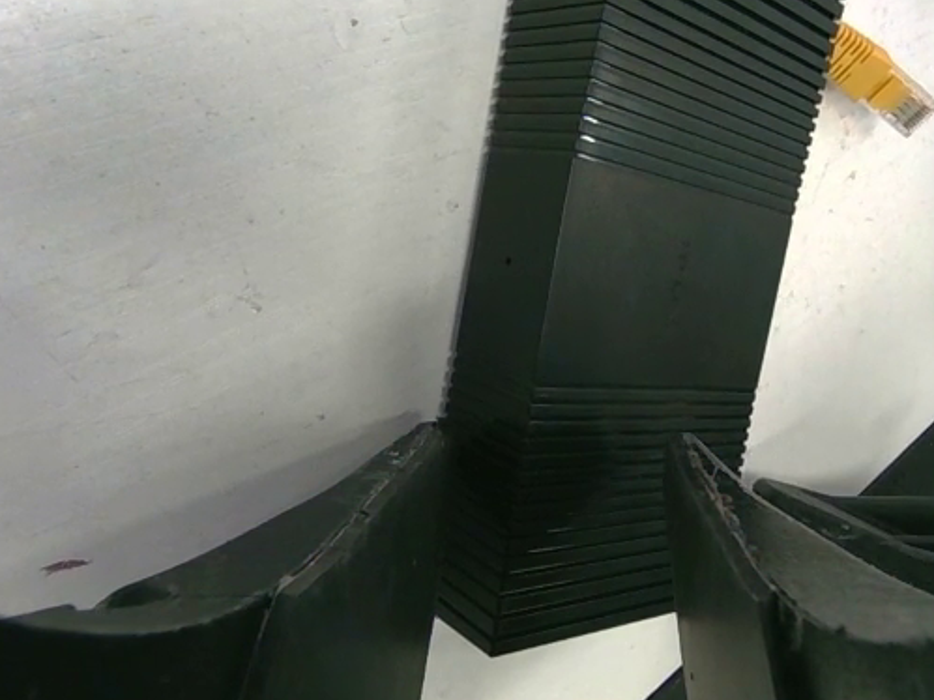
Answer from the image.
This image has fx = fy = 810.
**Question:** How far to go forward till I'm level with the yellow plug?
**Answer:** 10.5cm

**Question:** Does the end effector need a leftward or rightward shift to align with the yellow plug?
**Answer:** right

